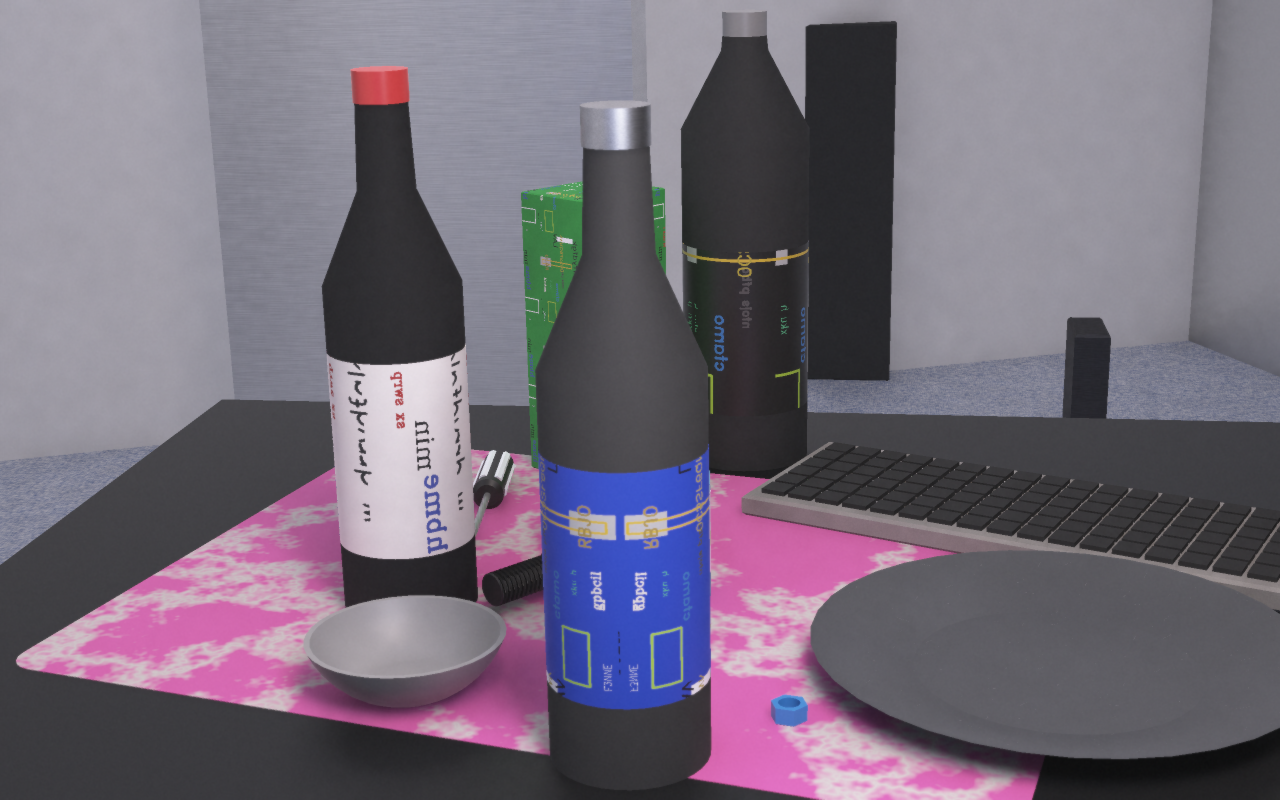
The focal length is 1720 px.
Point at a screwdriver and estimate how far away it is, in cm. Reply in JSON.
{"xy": [492, 482], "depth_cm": 112.2}
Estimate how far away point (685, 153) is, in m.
1.164
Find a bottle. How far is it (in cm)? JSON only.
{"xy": [624, 489], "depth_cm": 73.0}
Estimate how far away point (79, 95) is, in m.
3.570
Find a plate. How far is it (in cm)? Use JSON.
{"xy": [1056, 653], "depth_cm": 89.0}
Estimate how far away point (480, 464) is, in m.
1.222
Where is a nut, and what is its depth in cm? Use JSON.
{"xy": [789, 710], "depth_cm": 82.4}
